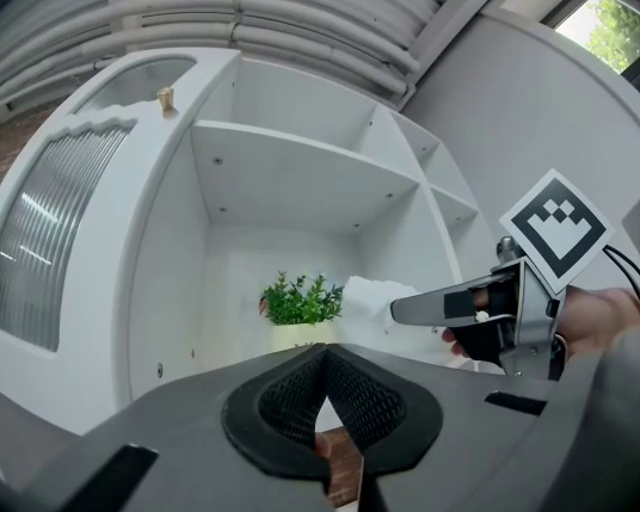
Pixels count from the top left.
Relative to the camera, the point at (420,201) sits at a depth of 310 mm.
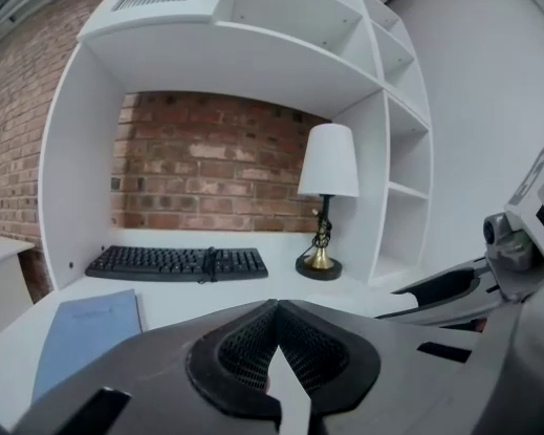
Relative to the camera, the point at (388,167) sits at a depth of 312 mm.
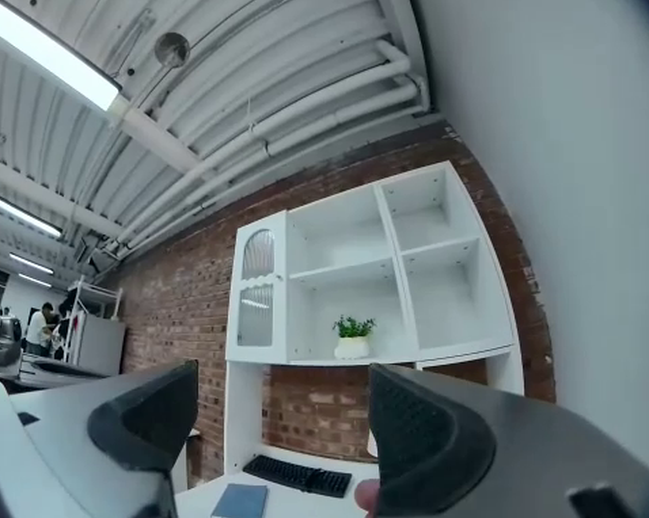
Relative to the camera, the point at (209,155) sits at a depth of 1523 mm.
